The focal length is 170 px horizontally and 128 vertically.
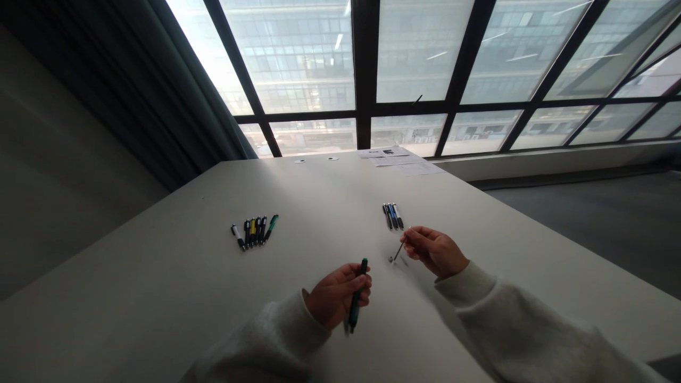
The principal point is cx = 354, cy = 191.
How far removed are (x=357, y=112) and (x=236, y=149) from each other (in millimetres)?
1007

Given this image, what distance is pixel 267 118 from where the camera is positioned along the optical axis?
4.277 ft

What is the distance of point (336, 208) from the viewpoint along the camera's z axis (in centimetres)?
55.7

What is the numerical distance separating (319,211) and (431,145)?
5.491 feet

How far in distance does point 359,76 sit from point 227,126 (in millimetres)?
1027

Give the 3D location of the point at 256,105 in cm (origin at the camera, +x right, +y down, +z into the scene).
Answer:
(-71.9, -83.4, 122.1)

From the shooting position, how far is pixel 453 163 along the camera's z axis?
179.0 centimetres

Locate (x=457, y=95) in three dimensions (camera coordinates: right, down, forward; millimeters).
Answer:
(872, -1076, 1405)

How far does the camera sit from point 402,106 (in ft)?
4.541

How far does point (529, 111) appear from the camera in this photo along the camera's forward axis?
5.437ft

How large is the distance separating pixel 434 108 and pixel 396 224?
1604 mm

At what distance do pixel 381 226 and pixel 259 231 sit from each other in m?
0.346

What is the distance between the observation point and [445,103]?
4.702 ft

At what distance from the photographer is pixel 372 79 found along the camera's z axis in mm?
1199

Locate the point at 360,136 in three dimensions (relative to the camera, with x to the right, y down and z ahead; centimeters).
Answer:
(6.0, -65.4, 148.7)

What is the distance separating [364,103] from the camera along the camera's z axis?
4.204 feet

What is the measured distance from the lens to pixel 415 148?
5.874 feet
